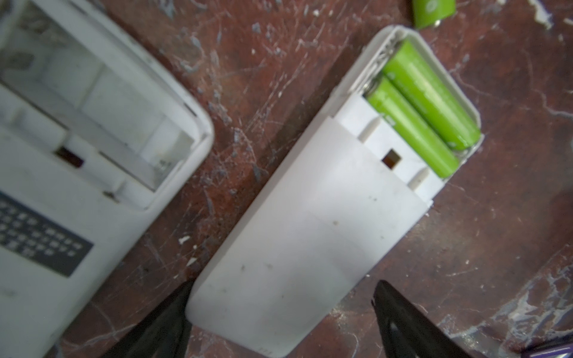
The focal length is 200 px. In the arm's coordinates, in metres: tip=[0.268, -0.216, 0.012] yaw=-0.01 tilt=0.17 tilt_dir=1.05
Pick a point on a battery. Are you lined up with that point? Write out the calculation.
Battery: at (385, 98)
Spot straight below the gripper: (283, 294)
Gap right in the picture ≈ 0.030 m
Gap up in the picture ≈ 0.080 m
Picture right, in the arm's axes = (cos(yaw), sin(yaw)) = (cos(-0.01), sin(-0.01)) = (1.000, -0.010)
Picture up, in the arm's axes = (-sin(yaw), cos(yaw)) = (0.010, 1.000)
Move = gap right × picture right + gap up × picture up = 0.030 × (1.000, -0.010) + 0.080 × (0.010, 1.000) = (0.031, 0.080) m
New position = tip + move = (0.268, -0.216) + (0.031, 0.080) = (0.299, -0.136) m
Distance to move = √(0.031² + 0.080²) = 0.086 m
Lined up (within 0.02 m)? 0.086 ≥ 0.02, so no
